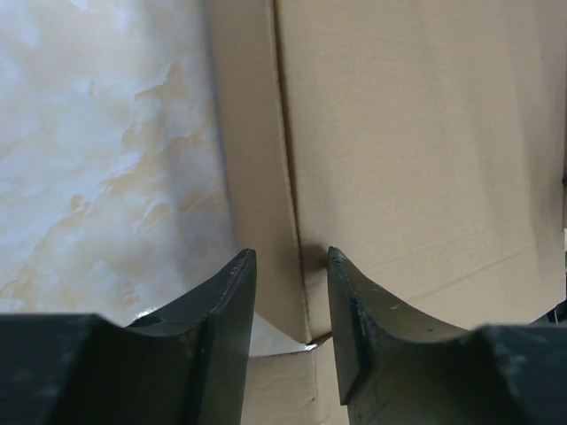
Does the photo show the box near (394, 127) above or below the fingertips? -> above
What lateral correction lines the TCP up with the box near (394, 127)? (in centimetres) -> right by 5
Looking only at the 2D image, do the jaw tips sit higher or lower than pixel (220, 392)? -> higher
